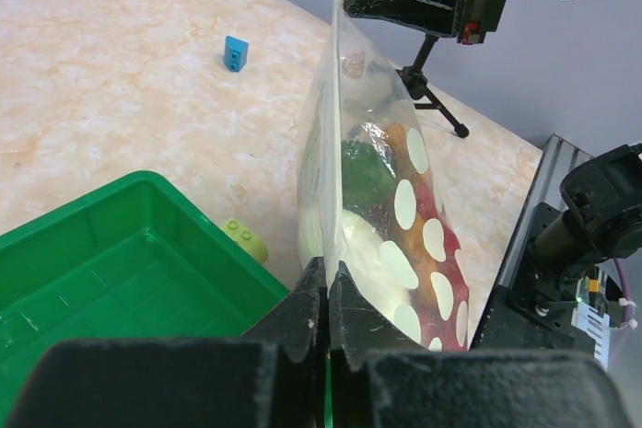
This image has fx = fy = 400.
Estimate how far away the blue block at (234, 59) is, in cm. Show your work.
Real span ≈ 4.2 cm
Edge pixels: (233, 71), (237, 39)
Span in the image = √((237 - 233)² + (71 - 39)²) = 32 px
Depth = focal length × real span / span in the image = 400 × 4.2 / 32 = 52.5 cm
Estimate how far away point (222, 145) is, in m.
0.454
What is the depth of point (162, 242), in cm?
35.3
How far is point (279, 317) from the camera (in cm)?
9.0
